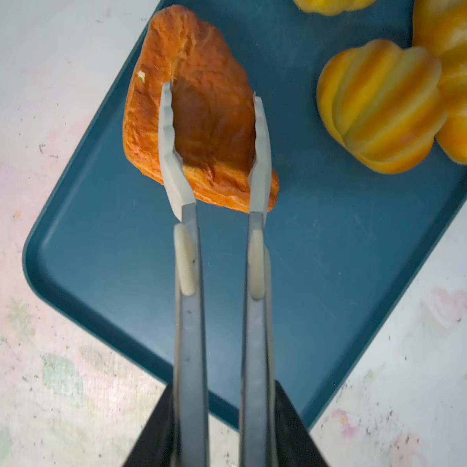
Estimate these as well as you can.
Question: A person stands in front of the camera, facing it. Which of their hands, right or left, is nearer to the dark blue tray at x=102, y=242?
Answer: Right

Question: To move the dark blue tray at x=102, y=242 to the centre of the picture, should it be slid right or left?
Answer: Right

